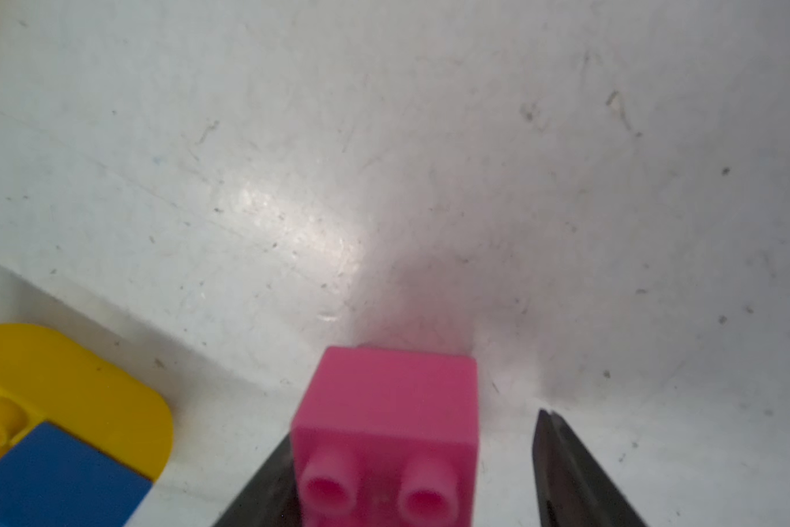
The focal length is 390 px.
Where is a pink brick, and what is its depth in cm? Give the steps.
Pixel: (386, 432)
Edge pixels: (293, 455), (477, 455)
Apparent span = 477 − 293 = 184 px
Actual span ≈ 3.2 cm
Distance = focal length × actual span ÷ apparent span = 390 × 3.2 ÷ 184 = 6.8 cm
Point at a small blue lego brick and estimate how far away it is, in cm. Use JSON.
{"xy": [51, 501], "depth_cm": 9.0}
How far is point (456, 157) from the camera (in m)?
0.08
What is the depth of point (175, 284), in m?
0.10
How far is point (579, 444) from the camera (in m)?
0.08
